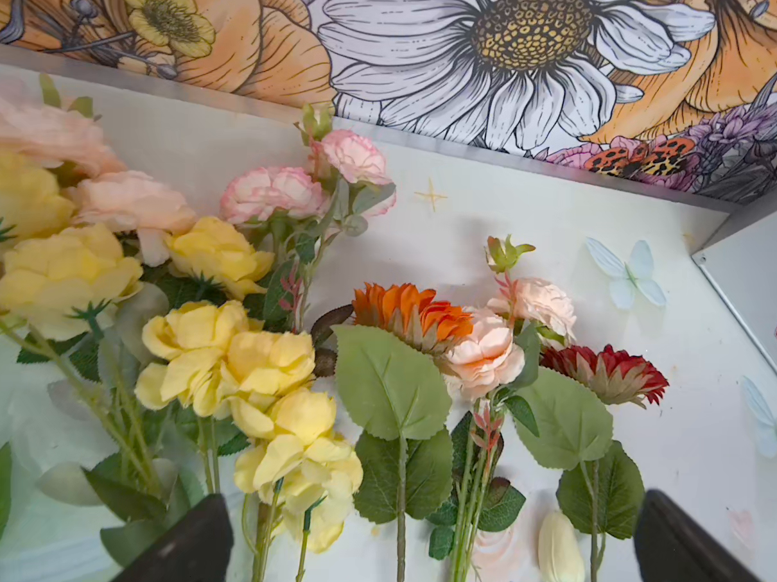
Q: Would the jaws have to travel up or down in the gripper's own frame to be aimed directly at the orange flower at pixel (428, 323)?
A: Down
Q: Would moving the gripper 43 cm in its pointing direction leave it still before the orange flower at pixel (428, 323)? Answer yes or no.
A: No
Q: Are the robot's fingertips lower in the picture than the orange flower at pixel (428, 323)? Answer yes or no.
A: Yes
